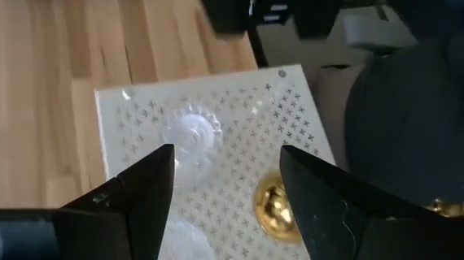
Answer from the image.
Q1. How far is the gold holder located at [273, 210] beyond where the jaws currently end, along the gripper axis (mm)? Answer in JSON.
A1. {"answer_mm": 102}

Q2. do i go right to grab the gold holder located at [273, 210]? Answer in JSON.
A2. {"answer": true}

